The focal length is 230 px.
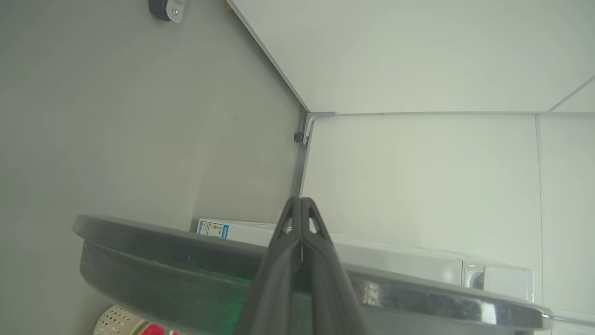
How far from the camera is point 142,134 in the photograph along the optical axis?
0.476 metres

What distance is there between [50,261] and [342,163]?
36.00 inches

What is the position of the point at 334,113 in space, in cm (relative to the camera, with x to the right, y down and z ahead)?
(16.4, -30.7, 106.6)

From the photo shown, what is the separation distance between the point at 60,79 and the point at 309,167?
2.774ft

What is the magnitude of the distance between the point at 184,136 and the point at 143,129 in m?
0.101

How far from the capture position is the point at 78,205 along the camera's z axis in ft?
1.264

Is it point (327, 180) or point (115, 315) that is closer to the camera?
point (115, 315)

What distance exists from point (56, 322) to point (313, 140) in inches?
38.45

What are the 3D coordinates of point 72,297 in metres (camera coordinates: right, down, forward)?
(-0.410, 0.214, 0.381)

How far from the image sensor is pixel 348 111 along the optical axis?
101.4 centimetres

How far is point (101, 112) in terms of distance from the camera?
0.405 metres

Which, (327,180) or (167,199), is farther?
(327,180)

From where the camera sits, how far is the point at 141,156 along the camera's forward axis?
47.7 cm

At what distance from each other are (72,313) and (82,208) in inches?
7.55

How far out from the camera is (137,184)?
0.476m

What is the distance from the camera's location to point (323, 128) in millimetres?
1085

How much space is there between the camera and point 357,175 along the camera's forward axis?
96.7cm

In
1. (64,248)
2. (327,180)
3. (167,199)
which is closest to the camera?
(64,248)

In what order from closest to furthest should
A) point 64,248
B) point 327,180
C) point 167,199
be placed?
point 64,248 → point 167,199 → point 327,180

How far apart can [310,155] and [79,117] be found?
82.4 centimetres

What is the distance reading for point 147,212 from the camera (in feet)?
1.625

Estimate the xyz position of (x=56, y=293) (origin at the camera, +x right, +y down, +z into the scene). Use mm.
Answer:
(-416, 196, 357)
